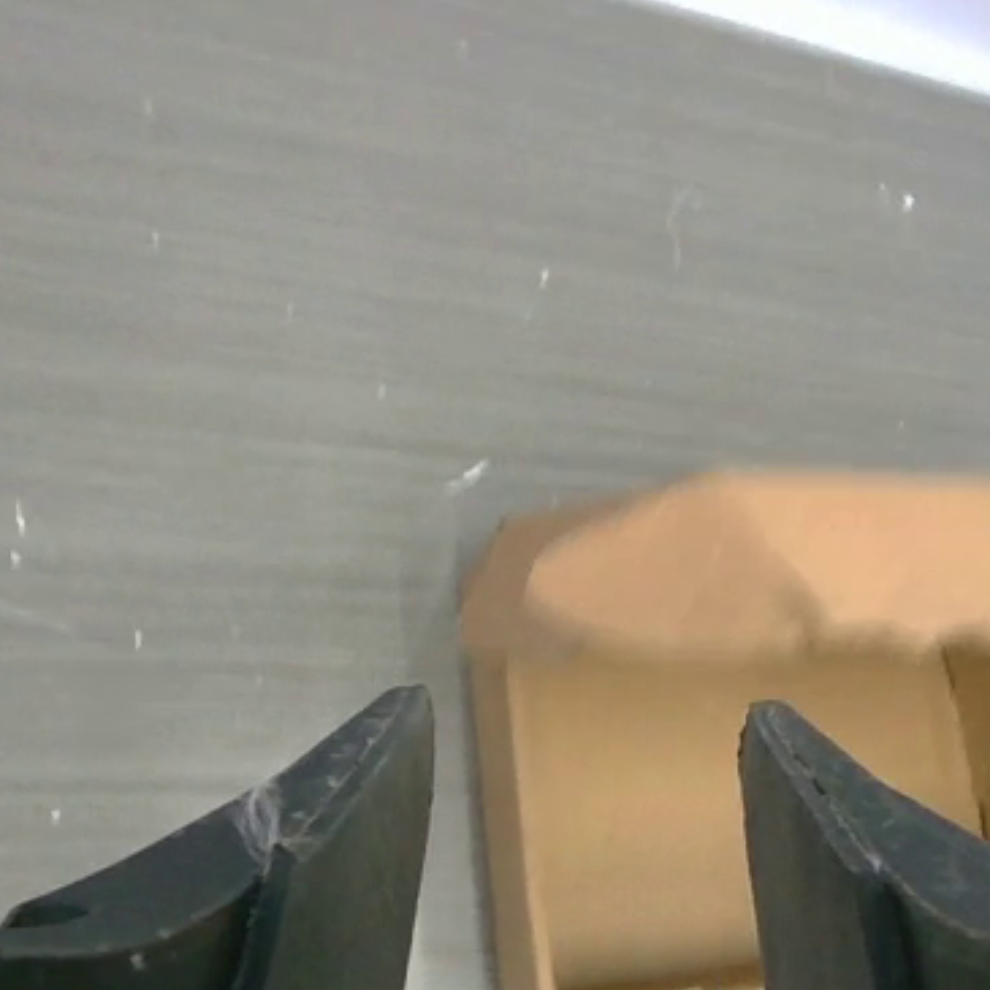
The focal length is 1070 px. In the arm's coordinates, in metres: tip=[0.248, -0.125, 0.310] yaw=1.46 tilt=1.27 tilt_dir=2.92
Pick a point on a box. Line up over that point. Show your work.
Box: at (649, 687)
Going straight down, the gripper lands at: (312, 886)
Gap right in the picture ~ 0.142 m
Gap up in the picture ~ 0.094 m
Picture right, in the arm's axes = (cos(yaw), sin(yaw)) = (cos(1.46), sin(1.46)) = (0.111, 0.994)
Picture up, in the arm's axes = (-sin(yaw), cos(yaw)) = (-0.994, 0.111)
Move = gap right * picture right + gap up * picture up = 0.142 * (0.111, 0.994) + 0.094 * (-0.994, 0.111) = (-0.078, 0.152) m
Target = tip + move = (0.248, -0.125) + (-0.078, 0.152) = (0.170, 0.027) m
Distance to move = sqrt((-0.078)**2 + 0.152**2) = 0.171 m
Lined up already (within 0.02 m)? 0.171 >= 0.02, so no
